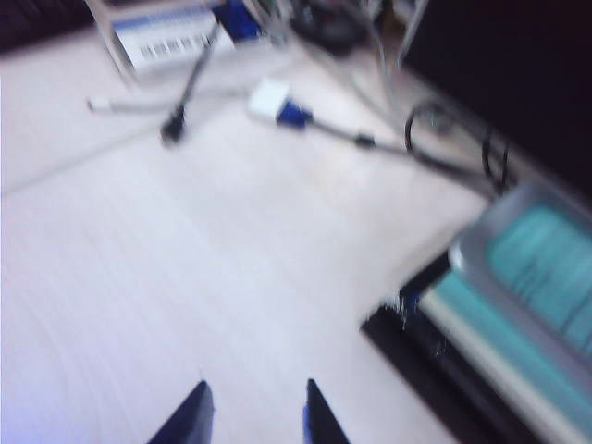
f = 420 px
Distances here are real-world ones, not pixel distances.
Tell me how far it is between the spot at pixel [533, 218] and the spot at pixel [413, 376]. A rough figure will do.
They're about 17 centimeters apart.
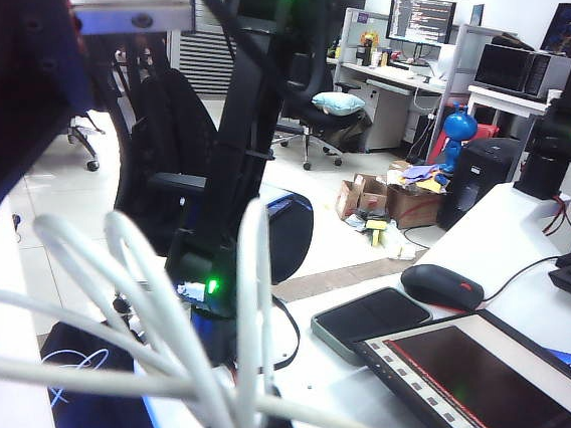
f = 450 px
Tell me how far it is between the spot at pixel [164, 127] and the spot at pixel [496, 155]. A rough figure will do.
They're about 190 centimeters apart.
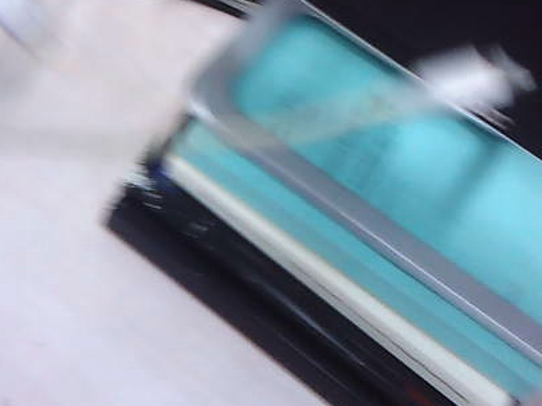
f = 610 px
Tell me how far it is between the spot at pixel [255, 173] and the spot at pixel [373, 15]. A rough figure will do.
They're about 11 centimeters apart.
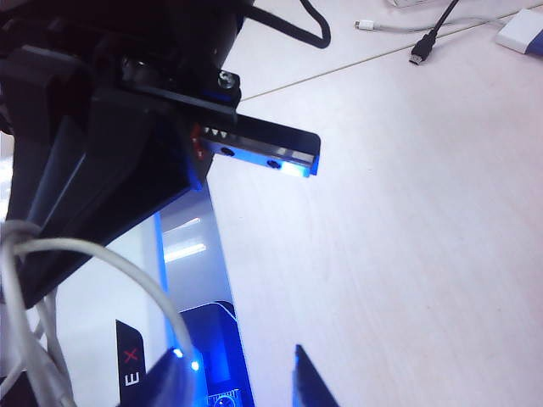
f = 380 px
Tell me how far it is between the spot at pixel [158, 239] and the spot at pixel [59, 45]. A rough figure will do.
They're about 32 centimeters apart.
